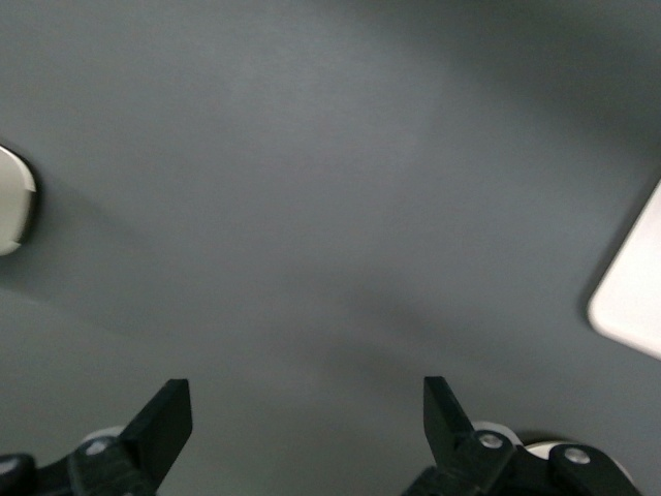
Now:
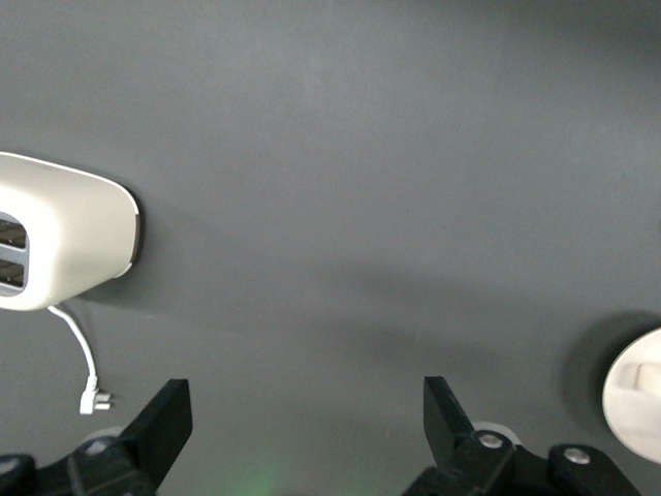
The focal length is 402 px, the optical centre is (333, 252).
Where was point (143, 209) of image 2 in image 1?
[40, 186]
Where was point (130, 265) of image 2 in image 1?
[17, 244]
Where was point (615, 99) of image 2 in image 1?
[547, 165]
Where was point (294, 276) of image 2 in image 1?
[193, 287]
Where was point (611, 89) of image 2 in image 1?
[545, 154]
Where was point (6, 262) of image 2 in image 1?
out of view
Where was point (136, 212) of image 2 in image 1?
[30, 187]
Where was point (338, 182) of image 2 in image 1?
[252, 197]
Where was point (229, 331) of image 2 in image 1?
[116, 333]
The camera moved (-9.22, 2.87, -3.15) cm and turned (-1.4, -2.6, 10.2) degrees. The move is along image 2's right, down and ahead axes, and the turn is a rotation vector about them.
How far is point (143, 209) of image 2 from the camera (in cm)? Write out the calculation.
Match in image 1: (40, 186)
Lens distortion: small
Without the rotation = (40, 186) rotated by (1.4, 2.6, -10.2) degrees = (59, 228)
Parallax in x = 59 - 143 = -84 px
Pixels from centre = 59 - 333 = -274 px
Depth = (focal length · move right - pixels from centre · move ahead) / parallax = (402 · (-9.22) - (-274) · (-3.15)) / (-84) = (-3706.44 - 863.1) / (-84) = -4569.54 / (-84) = 54.4 cm
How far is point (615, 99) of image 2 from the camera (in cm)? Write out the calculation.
Match in image 1: (547, 165)
Lens distortion: small
Without the rotation = (547, 165) rotated by (1.4, 2.6, -10.2) degrees = (552, 113)
Parallax in x = 552 - 615 = -63 px
Pixels from centre = 552 - 333 = 219 px
Depth = (focal length · move right - pixels from centre · move ahead) / parallax = (402 · (-9.22) - 219 · (-3.15)) / (-63) = (-3706.44 - (-689.85)) / (-63) = -3016.59 / (-63) = 47.9 cm
